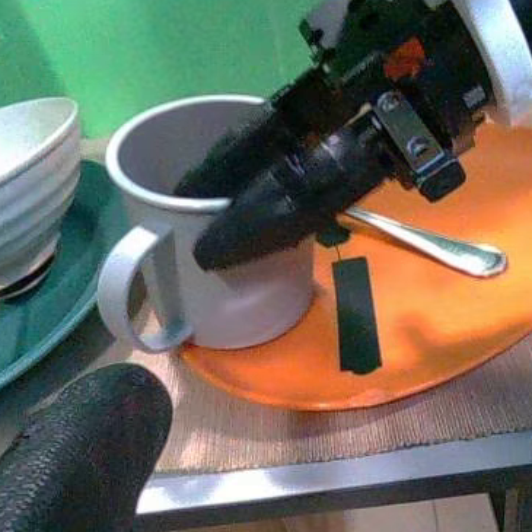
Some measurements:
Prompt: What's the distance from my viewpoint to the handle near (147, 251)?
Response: 21.3cm.

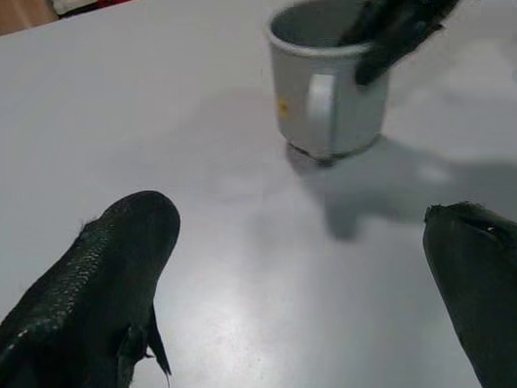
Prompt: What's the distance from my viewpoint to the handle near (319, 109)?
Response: 24.0cm.

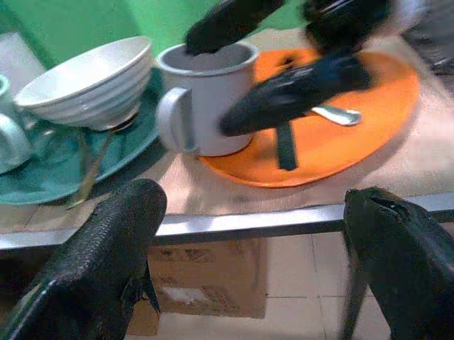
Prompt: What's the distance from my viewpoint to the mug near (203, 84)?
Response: 20.2cm.

